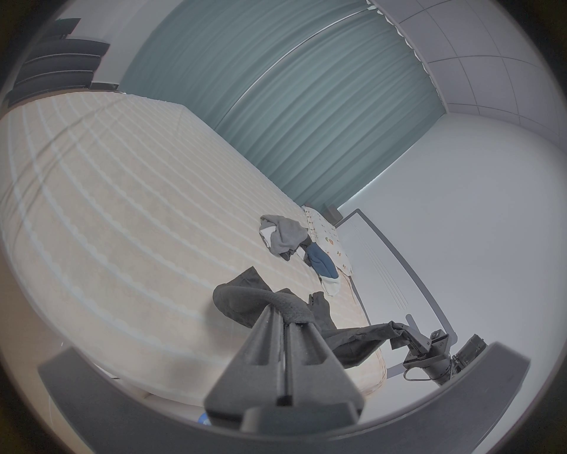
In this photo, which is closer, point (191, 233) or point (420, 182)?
point (191, 233)

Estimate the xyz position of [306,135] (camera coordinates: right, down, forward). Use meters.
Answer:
(0.250, -0.958, 1.454)

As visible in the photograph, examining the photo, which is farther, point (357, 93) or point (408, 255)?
point (357, 93)

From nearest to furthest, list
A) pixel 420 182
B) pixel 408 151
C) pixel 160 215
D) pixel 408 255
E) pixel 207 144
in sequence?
pixel 160 215 < pixel 207 144 < pixel 408 255 < pixel 420 182 < pixel 408 151

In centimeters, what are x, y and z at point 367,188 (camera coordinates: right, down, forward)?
(104.0, -46.4, 170.7)

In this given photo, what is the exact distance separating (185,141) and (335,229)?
5.008 feet

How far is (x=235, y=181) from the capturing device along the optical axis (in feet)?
2.559

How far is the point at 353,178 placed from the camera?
1718 mm

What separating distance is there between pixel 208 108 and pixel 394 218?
2.111 m

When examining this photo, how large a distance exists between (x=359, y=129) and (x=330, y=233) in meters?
1.212

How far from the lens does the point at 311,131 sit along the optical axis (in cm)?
143.0

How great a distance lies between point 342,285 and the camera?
96.8 centimetres

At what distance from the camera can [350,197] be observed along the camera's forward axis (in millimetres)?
1857

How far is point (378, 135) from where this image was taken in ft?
4.683

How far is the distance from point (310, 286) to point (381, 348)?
0.694m

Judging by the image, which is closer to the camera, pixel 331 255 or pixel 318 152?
pixel 331 255

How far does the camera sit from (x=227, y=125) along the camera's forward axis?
1363 millimetres

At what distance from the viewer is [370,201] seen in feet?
5.069

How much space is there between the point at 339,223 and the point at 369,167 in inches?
31.59

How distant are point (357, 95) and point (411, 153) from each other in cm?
93.9

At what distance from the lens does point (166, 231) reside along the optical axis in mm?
311

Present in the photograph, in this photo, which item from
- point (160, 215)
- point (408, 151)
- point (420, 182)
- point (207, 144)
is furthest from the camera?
point (408, 151)

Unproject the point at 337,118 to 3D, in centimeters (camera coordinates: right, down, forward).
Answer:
(57.3, -113.3, 135.3)
